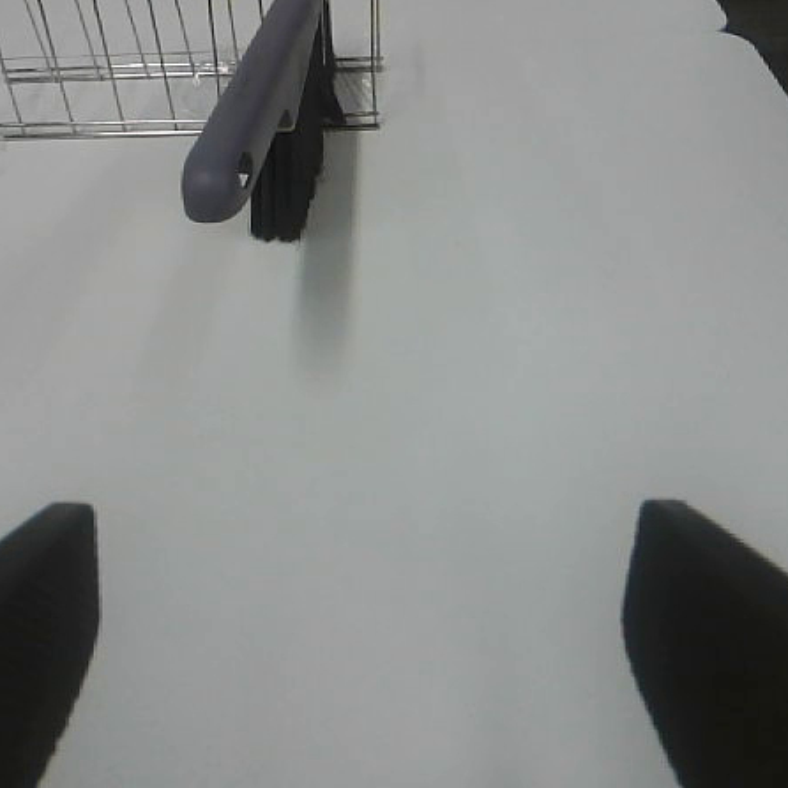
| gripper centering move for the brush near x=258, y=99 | Left 4.5 cm, up 2.3 cm. |
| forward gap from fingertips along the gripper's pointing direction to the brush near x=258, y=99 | 36.2 cm. |
